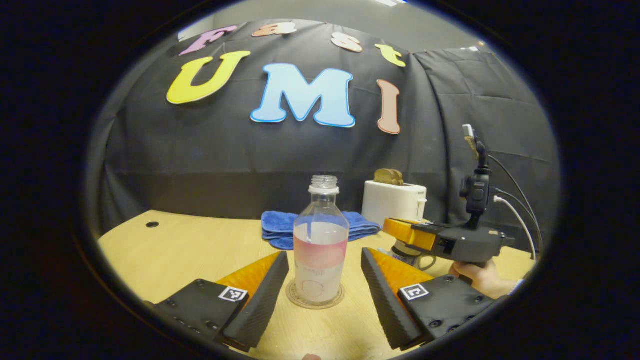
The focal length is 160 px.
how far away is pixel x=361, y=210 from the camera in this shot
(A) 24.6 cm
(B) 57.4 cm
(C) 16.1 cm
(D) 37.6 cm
(B)
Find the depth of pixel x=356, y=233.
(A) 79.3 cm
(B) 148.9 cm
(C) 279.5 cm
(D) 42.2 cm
(D)
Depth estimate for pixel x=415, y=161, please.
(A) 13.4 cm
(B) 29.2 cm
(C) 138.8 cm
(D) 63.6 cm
(D)
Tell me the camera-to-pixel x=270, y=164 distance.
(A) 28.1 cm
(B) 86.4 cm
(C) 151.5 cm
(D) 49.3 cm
(D)
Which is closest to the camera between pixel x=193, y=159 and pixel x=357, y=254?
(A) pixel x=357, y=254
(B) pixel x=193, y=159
(A)
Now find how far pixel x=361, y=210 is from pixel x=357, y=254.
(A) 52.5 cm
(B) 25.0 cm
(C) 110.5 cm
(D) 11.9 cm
(B)
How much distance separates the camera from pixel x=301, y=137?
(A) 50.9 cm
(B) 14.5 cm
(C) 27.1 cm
(A)
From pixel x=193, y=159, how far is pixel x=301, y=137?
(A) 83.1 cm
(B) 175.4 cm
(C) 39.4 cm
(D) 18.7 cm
(C)
